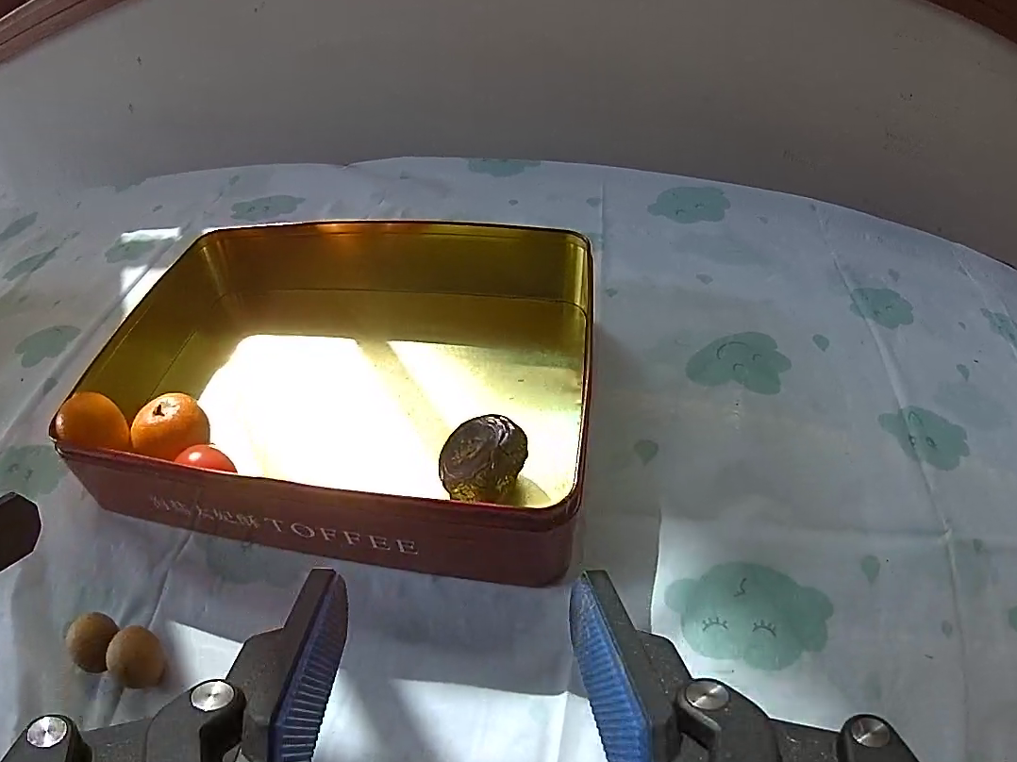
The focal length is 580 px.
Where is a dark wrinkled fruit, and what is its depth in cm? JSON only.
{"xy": [483, 455], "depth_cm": 22.5}
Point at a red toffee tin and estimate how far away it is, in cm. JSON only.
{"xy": [347, 536], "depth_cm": 21.1}
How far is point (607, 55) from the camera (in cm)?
46.2
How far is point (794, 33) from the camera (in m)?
0.384
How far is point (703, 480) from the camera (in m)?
0.240
